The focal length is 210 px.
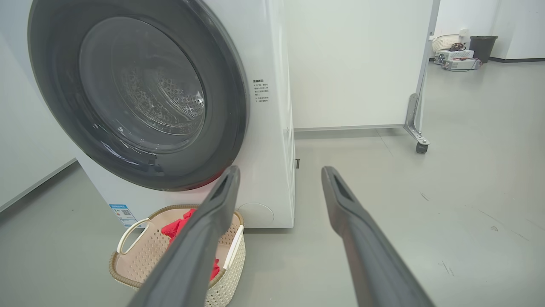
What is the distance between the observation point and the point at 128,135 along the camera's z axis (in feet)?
1.683

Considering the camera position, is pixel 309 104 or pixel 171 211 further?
pixel 309 104

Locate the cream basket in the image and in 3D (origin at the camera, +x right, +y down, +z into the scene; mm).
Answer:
(145, 256), at (-327, 223, 530)

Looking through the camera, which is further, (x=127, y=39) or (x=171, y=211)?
(x=171, y=211)

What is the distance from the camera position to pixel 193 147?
0.470 m

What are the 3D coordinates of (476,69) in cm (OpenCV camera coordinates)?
(227.3, -111.8, 218.8)

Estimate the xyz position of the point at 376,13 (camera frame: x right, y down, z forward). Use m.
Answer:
(0.412, -0.620, 0.801)

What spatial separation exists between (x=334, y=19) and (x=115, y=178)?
970 mm

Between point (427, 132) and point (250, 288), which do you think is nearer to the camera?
point (250, 288)

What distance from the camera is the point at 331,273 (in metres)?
0.521

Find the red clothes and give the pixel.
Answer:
(176,226)

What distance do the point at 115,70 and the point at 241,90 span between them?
30.5 cm

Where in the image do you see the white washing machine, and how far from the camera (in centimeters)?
(272, 140), 46.2 centimeters

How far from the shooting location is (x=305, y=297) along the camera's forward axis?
18.97 inches

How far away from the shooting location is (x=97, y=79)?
1.503ft

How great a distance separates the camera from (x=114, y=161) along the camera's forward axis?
0.503 meters

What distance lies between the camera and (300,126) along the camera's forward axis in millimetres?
1095

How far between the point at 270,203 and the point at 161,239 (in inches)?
12.68

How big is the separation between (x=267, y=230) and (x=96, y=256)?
0.548 m

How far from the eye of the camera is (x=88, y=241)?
0.702 m
